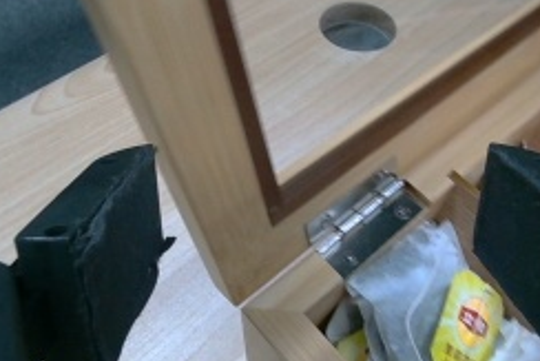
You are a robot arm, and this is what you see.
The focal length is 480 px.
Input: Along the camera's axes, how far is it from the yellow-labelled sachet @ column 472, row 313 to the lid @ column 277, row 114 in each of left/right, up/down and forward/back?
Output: 6.3 cm to the left, 8.1 cm up, 11.7 cm forward.
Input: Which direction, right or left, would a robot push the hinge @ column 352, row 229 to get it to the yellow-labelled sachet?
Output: Right.
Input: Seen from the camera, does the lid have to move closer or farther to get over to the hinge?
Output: Closer.
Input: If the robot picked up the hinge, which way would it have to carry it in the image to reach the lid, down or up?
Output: Up.
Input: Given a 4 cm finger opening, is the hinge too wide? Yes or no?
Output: No.
